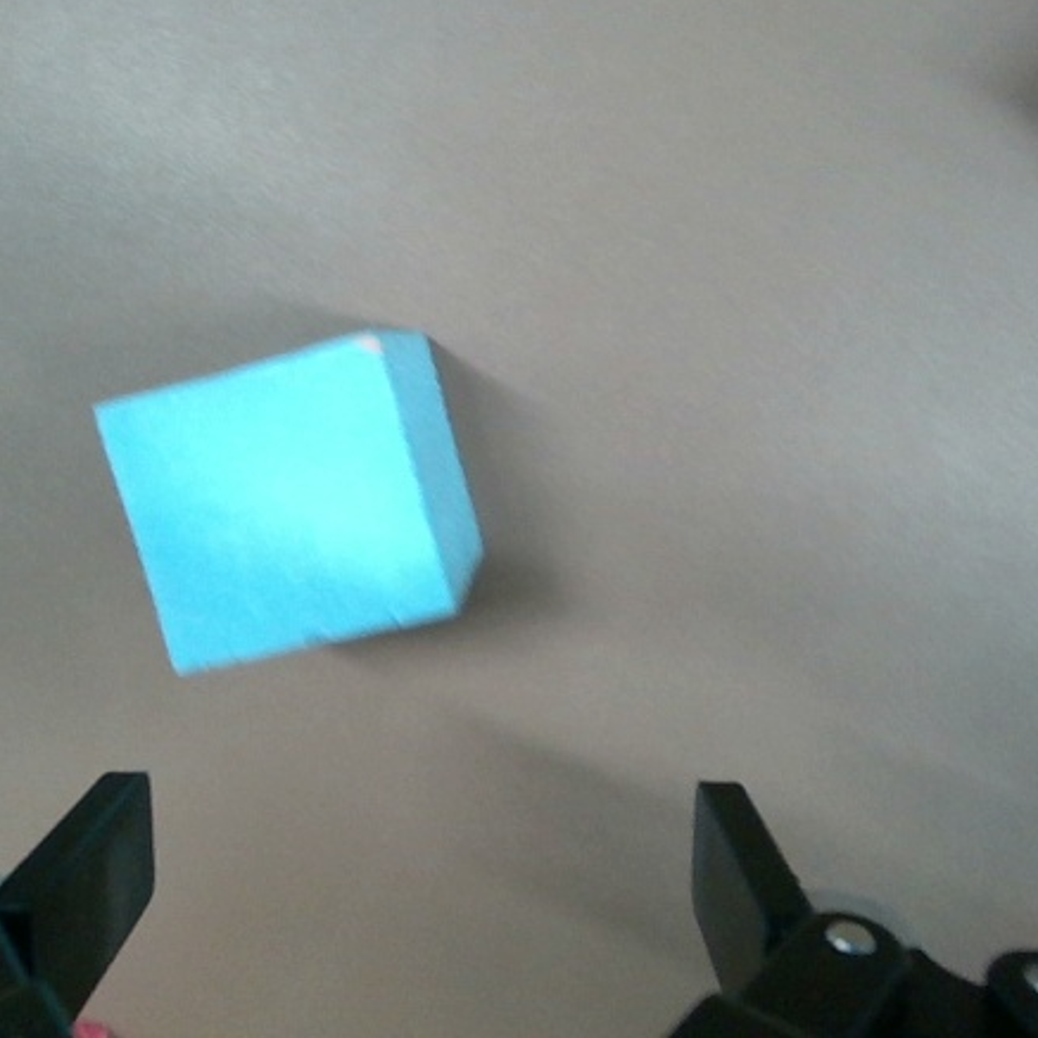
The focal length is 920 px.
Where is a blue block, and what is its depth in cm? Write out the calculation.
Position in the image: (293, 490)
Endpoints: (258, 365), (332, 640)
Size in pixels = sqrt((332 - 258)^2 + (640 - 365)^2) = 285 px
True size: about 5.8 cm
Distance from the camera = focal length * true size / size in pixels = 920 * 5.8 / 285 = 18.7 cm
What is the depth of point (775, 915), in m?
0.115
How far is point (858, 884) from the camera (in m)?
0.247
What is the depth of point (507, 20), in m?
0.224
